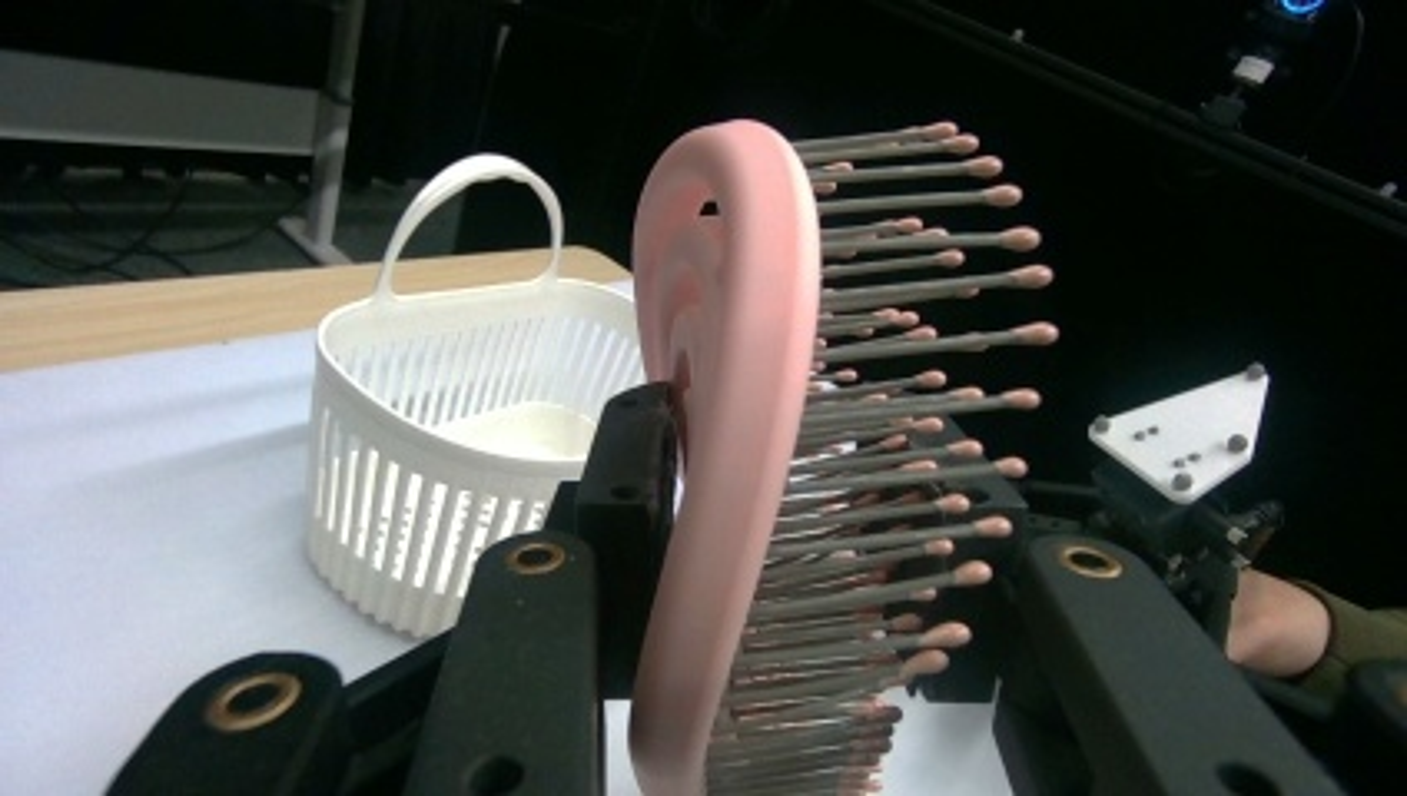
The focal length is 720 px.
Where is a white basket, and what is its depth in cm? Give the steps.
Pixel: (466, 383)
Opposite edges: (318, 573), (558, 255)
Apparent size = sqrt((558 - 318)^2 + (573 - 255)^2) = 398 px
True size ≈ 16.5 cm
Depth = focal length * true size / apparent size = 720 * 16.5 / 398 = 29.8 cm
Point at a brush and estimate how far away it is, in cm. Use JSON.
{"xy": [784, 266], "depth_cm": 6.4}
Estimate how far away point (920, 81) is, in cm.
127.9
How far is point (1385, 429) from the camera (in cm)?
104.2
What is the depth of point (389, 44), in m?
2.004
